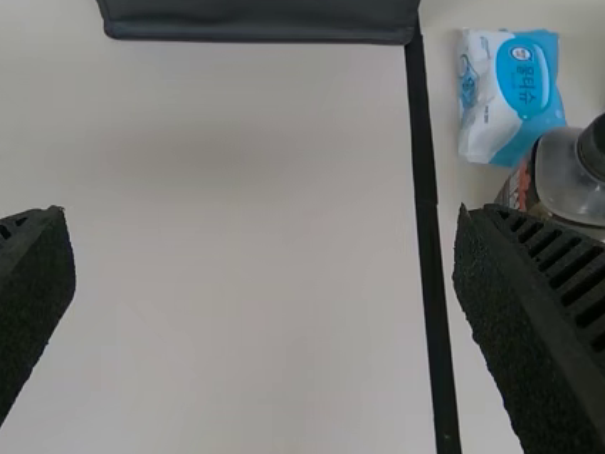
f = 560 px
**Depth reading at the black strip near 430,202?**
0.474 meters.

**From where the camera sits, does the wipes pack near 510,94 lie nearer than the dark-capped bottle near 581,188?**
No.

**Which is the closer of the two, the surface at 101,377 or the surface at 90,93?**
The surface at 101,377.

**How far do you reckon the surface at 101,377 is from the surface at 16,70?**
0.304 meters.

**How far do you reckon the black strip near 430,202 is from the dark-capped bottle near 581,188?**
0.154 meters.

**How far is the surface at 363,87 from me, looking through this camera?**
0.516 meters.

